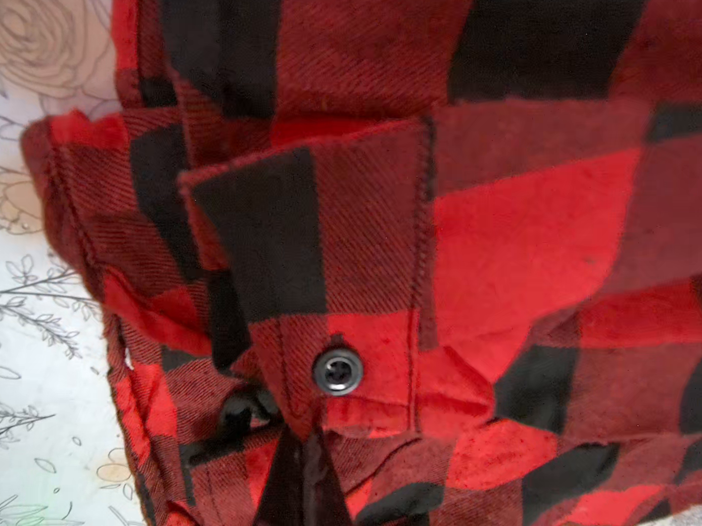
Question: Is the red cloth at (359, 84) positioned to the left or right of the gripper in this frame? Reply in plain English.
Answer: The side of the gripper that the red cloth at (359, 84) is on is the right.

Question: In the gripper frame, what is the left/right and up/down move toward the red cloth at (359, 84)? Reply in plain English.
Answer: Aligning the claw with the red cloth at (359, 84) in gripper coordinates takes 12 mm to the right and 82 mm up.

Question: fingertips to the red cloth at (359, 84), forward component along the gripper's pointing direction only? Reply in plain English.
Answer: The along-axis distance from the fingertips to the red cloth at (359, 84) works out to 13 mm.

